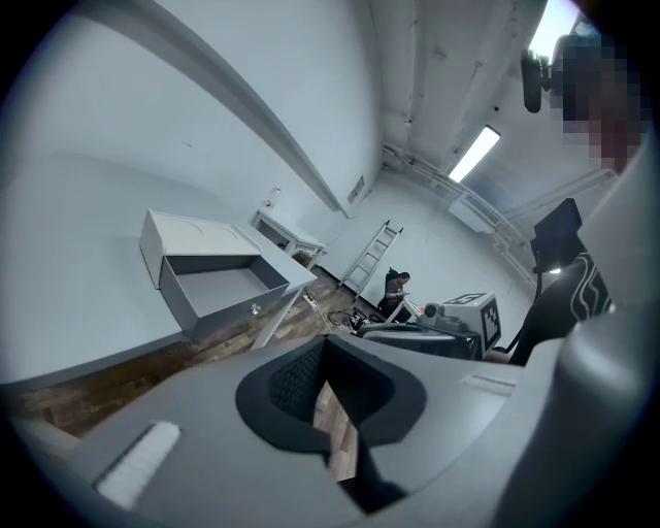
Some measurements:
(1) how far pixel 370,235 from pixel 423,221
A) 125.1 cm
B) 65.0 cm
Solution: A)
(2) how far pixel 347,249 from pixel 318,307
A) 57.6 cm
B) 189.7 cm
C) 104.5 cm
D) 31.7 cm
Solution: B)
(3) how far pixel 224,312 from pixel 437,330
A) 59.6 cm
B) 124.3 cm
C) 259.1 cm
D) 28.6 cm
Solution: D)
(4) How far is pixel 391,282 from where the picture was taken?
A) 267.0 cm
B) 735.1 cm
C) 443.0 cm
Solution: A)
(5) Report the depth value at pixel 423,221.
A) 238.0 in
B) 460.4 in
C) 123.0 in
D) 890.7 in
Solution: C)
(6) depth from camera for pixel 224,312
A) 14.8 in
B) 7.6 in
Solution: B)
